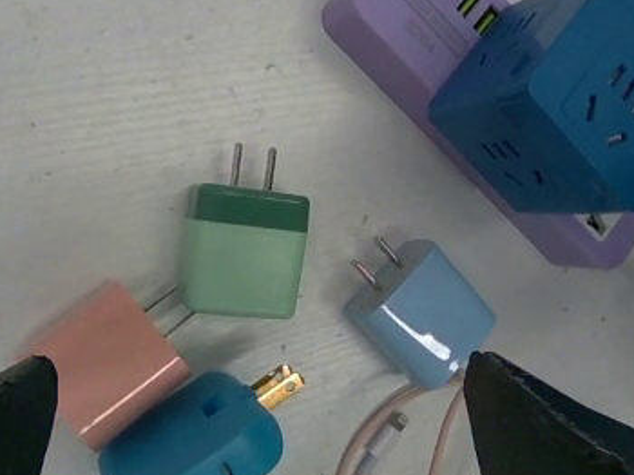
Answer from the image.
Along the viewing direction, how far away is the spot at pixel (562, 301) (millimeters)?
322 millimeters or so.
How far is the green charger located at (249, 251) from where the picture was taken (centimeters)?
About 24.4 centimeters.
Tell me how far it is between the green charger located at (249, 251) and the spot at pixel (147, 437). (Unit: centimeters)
Roughly 7.1 centimeters in a straight line.
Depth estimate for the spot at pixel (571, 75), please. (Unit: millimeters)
The depth is 211 millimeters.
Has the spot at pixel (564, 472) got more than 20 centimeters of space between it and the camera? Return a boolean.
false
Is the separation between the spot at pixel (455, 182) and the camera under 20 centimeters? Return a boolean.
false
